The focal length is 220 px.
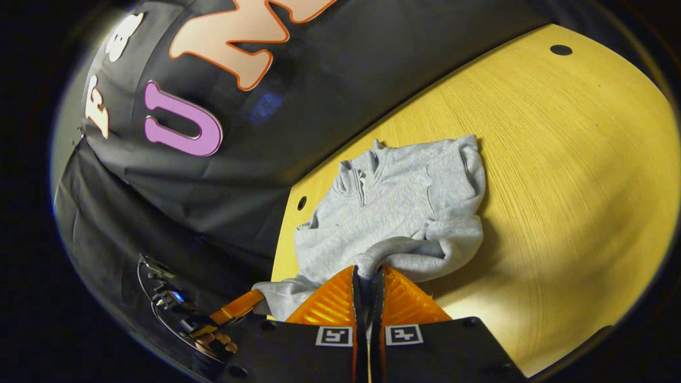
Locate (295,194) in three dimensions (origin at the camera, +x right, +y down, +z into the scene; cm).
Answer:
(-16.9, 1.4, 78.1)

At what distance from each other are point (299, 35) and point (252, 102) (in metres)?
0.226

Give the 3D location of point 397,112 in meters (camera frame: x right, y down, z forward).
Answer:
(0.152, -0.246, 0.528)

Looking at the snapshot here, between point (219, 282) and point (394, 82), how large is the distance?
1.280 metres

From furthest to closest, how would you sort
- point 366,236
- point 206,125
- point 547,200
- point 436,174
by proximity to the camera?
point 206,125, point 366,236, point 436,174, point 547,200

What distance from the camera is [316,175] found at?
0.713m

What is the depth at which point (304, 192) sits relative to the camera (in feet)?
2.395

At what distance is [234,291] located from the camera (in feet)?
3.055

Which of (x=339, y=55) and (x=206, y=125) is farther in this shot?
(x=206, y=125)

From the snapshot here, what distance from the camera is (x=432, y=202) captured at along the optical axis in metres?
0.271

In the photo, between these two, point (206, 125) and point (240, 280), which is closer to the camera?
point (206, 125)

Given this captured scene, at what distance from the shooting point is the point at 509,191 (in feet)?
0.723

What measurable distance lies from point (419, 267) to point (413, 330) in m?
0.089

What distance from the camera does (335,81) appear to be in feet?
1.410

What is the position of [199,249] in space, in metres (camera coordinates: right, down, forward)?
(-0.722, 0.337, 0.859)

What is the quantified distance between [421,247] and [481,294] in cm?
14.0

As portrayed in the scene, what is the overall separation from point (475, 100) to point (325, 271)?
49.8 centimetres

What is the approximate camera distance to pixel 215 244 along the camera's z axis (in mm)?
898

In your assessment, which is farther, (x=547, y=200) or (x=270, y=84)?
(x=270, y=84)

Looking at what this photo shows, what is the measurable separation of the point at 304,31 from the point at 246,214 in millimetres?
770

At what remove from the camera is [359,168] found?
1.720ft

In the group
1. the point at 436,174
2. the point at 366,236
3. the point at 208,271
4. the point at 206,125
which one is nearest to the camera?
the point at 436,174

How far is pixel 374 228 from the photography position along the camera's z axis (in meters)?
0.332
